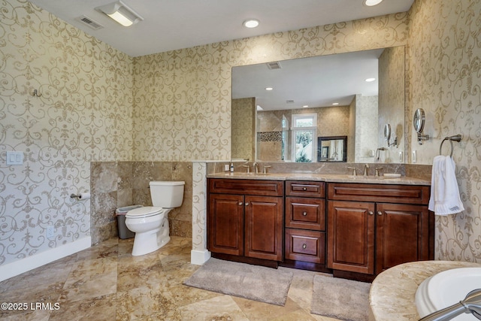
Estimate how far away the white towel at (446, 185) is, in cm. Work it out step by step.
Opposite edges: (435, 156), (447, 215)
Physical size ≈ 37.8 cm
Size in the image = √((447 - 435)² + (215 - 156)²) = 60 px
Focal length ≈ 220 px
Depth = focal length × physical size / size in the image = 220 × 37.8 / 60 = 138.6 cm
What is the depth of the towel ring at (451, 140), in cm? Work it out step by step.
Opposite edges: (438, 154), (461, 134)
Physical size ≈ 19.1 cm
Size in the image = √((461 - 438)² + (154 - 134)²) = 30 px
Depth = focal length × physical size / size in the image = 220 × 19.1 / 30 = 140.1 cm
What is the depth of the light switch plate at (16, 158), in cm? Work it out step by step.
Opposite edges: (6, 157), (23, 157)
Physical size ≈ 16.5 cm
Size in the image = 23 - 6 = 17 px
Depth = focal length × physical size / size in the image = 220 × 16.5 / 17 = 213.5 cm
